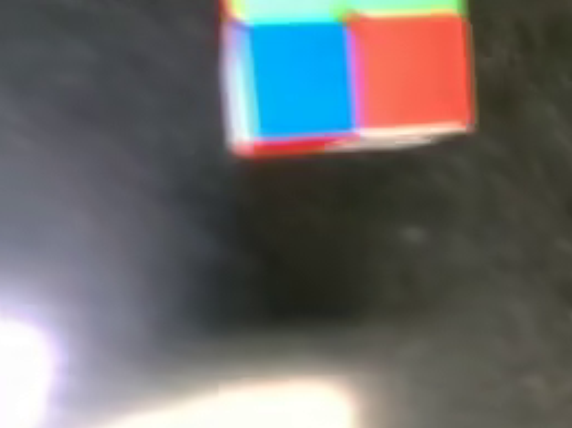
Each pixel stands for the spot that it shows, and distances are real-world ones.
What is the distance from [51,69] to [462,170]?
11.7 cm

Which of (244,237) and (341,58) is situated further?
(244,237)

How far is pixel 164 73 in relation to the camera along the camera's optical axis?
0.674 feet

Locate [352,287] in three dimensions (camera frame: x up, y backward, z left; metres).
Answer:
(-0.022, -0.208, -0.020)

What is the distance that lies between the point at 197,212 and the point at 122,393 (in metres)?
0.054

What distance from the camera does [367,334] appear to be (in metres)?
0.208

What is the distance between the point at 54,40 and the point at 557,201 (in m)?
0.150

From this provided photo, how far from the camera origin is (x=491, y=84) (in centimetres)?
21.4

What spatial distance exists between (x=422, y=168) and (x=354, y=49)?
63 mm

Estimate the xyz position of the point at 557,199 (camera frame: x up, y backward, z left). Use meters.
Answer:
(0.004, -0.215, -0.083)

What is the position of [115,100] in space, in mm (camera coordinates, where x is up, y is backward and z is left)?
(30, -204, 45)

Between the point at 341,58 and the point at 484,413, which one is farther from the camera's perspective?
the point at 484,413

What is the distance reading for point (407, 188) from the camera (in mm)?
211

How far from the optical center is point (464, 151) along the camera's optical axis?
0.697 ft

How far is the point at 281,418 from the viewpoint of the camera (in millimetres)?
205

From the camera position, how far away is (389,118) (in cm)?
15.9

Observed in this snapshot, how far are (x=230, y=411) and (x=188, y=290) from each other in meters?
0.037

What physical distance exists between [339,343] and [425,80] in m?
0.083

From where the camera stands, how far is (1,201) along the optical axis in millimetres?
201

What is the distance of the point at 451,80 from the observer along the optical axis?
0.526 ft

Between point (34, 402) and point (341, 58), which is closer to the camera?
point (341, 58)
